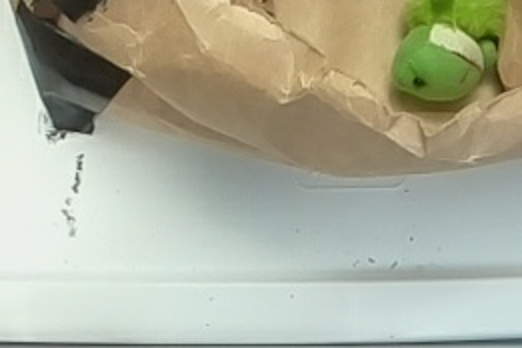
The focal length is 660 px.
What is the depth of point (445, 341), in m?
0.28
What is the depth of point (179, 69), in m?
0.17
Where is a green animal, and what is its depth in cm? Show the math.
Location: (455, 17)
Opposite edges: (408, 1), (502, 22)
Apparent size = sqrt((502 - 408)^2 + (22 - 1)^2) = 96 px
Actual size: about 3.8 cm
Depth = focal length * actual size / apparent size = 660 * 3.8 / 96 = 26.1 cm
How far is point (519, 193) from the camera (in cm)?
28.1
